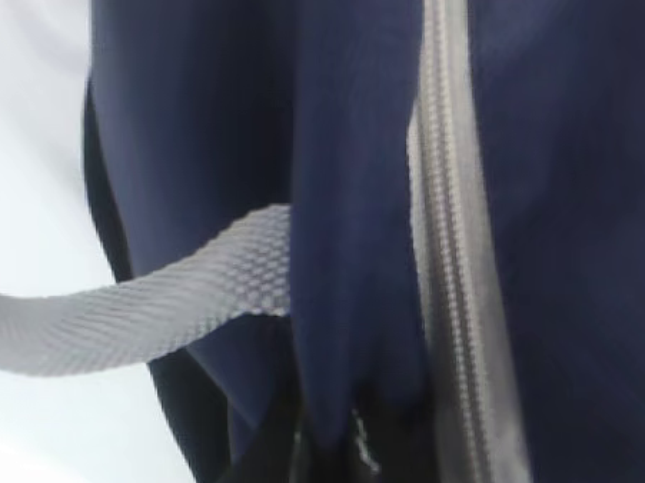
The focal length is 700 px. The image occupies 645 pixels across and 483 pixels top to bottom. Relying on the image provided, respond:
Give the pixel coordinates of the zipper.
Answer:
(455, 299)

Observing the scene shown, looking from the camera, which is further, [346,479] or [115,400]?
[115,400]

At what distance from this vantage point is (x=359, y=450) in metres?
0.09

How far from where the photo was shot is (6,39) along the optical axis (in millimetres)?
347

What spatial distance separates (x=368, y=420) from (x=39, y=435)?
9.82 inches

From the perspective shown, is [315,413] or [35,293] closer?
[315,413]

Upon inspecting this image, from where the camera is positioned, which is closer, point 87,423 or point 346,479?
point 346,479

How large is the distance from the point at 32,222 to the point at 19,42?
0.302 ft

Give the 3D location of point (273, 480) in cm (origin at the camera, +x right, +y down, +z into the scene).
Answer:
(-0.6, 2.9, 8.4)

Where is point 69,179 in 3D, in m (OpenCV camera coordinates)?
(-0.119, -0.029, 0.331)

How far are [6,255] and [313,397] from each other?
26.2 centimetres

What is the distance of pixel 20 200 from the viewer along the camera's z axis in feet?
1.08

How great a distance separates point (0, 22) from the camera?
0.35 metres

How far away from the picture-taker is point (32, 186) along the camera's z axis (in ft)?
1.08

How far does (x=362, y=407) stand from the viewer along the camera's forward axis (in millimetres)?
104

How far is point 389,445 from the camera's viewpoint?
3.67 inches

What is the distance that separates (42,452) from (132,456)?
3.9 cm

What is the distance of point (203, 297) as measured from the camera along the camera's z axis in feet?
0.36
